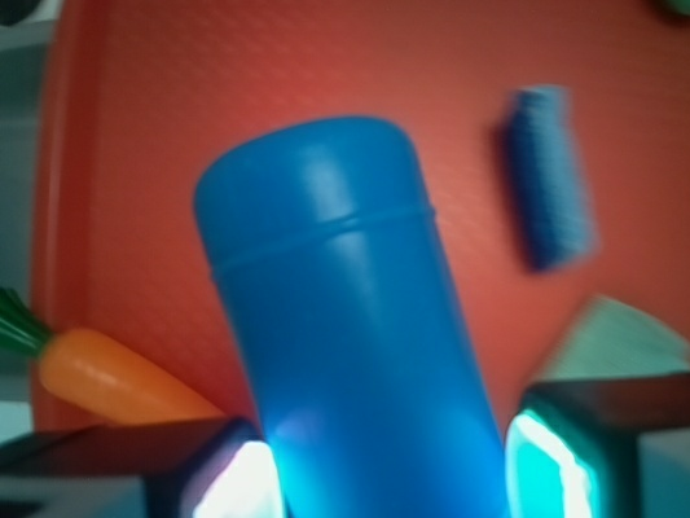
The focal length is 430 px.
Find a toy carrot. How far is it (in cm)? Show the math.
Pixel: (87, 368)
Edge pixels: (84, 406), (115, 341)
Size in the image = √((115 − 84)² + (406 − 341)²) = 72 px
Real size ≈ 2.7 cm
Depth = focal length × real size / size in the image = 430 × 2.7 / 72 = 16.1 cm
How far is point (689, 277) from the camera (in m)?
0.196
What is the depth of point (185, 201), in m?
0.177
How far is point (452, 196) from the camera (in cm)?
18.6
